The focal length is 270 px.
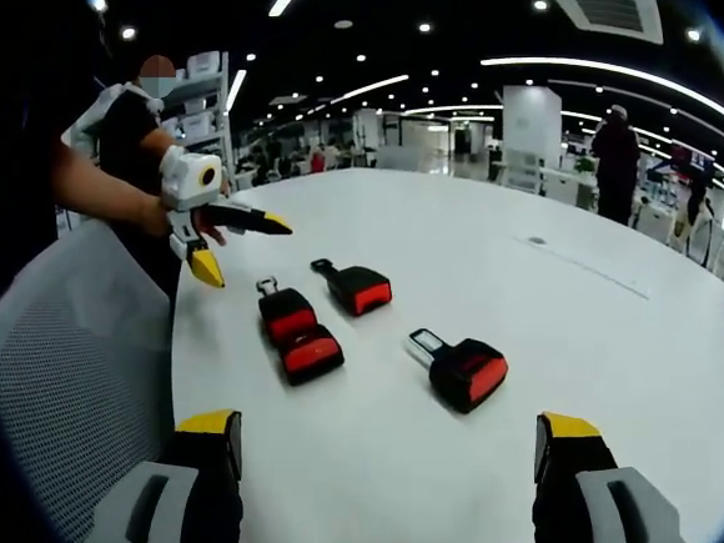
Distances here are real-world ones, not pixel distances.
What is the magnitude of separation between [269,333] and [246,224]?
0.541ft

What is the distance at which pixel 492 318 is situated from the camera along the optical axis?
25.7 centimetres

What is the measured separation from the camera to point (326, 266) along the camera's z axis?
381mm

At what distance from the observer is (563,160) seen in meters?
3.573

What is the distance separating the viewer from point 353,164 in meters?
5.282

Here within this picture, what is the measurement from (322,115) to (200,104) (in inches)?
185.78

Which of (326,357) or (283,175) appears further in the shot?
(283,175)

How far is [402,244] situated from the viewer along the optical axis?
17.92 inches

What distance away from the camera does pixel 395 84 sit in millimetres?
5135

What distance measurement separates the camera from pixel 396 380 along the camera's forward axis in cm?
20.1

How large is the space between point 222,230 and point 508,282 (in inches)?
26.63

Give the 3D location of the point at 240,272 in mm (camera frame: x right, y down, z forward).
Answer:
(-201, 0, 405)

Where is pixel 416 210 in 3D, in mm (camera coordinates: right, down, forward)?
(137, -157, 654)

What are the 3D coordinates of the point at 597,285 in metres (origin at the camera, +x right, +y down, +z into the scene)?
(0.363, 0.014, 0.290)

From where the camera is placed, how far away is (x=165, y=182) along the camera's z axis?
0.858 feet

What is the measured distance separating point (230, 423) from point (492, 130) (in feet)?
21.316

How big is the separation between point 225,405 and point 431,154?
6.214 metres

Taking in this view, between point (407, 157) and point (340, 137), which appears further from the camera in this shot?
point (340, 137)

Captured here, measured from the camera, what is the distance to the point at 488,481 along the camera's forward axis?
0.369ft

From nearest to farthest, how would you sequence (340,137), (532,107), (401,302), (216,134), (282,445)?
1. (282,445)
2. (401,302)
3. (216,134)
4. (532,107)
5. (340,137)

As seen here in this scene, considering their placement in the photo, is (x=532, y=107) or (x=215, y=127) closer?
(x=215, y=127)

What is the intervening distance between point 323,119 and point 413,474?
22.992 feet

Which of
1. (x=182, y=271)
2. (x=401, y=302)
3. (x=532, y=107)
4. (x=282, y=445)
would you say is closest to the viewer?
(x=282, y=445)
